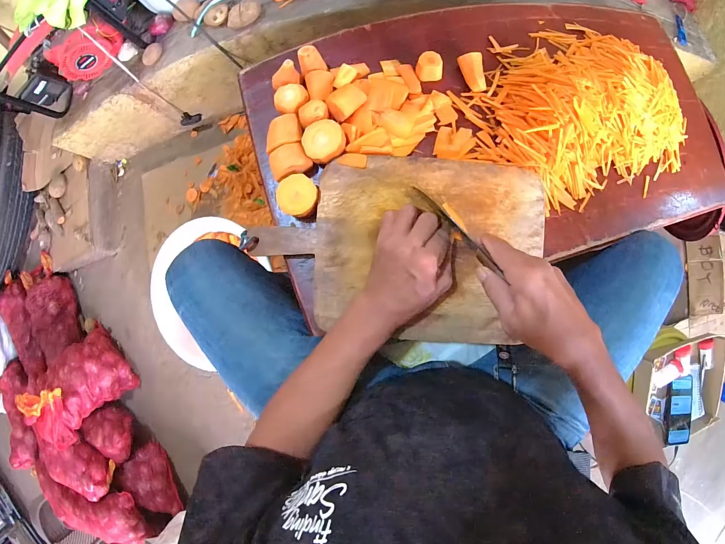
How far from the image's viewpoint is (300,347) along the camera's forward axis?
443 mm

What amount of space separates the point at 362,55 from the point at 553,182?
0.341 metres

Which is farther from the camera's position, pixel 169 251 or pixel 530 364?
pixel 169 251

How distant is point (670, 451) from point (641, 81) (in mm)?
749

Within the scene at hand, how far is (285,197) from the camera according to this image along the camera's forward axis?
0.425 m

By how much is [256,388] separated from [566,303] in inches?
14.92

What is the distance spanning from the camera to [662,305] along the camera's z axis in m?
0.338

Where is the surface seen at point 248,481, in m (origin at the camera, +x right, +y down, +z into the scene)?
(-0.114, 0.190, 0.267)

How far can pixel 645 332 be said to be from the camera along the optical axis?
34.7cm

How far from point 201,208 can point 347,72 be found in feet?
2.186

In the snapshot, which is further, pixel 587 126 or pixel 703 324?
pixel 703 324

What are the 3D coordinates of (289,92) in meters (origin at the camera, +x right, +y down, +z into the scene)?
(-0.104, -0.245, 0.417)

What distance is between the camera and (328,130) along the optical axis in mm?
420

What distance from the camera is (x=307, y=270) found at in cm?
47.1

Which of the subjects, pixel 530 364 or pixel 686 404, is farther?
pixel 686 404

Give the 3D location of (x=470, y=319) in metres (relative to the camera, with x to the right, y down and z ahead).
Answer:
(0.138, 0.060, 0.424)

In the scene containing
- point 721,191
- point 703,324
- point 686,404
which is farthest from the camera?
point 703,324

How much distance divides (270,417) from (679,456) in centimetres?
149.2

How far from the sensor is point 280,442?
0.336 m

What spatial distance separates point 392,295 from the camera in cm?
37.1

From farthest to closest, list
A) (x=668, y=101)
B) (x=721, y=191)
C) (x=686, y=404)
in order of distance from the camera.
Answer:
(x=686, y=404) → (x=721, y=191) → (x=668, y=101)

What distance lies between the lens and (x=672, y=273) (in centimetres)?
33.8

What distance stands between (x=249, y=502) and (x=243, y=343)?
0.208 metres
